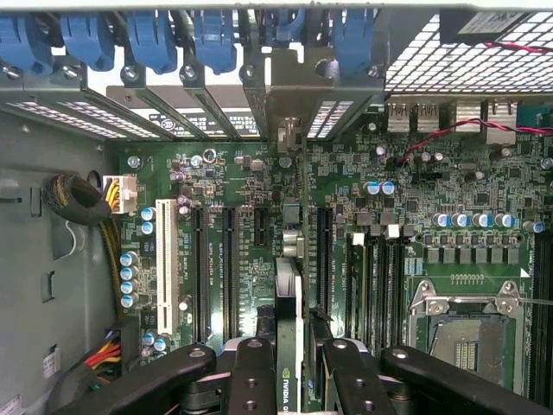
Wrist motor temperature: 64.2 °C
Answer this for the image: the point at (57, 128) closer to the camera than the green motherboard at (258, 181)? (Y/N)
Y

Measure how much further back the point at (464, 309) is relative to the point at (434, 82). Answer in meters. Leave out the unit.
0.056

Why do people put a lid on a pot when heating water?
A lid keeps heat and steam in, so the water boils sooner.

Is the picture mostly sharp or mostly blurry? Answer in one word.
Sharp

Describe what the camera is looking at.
The view is into an open computer case with a large green circuit board full of slots, connectors and small components. Black gripper fingers reach in from the bottom and are around an upright card near the middle. Blue plastic pieces line the top left, and bundled cables run along the left side.

For the log: distance between the green motherboard at (258, 181) and the point at (405, 150)? Answer in meters. Leave out the unit.
0.097

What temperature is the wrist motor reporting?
The wrist motor is reporting 64.2 °C.

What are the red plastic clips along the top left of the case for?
Those clips are blue, not red.

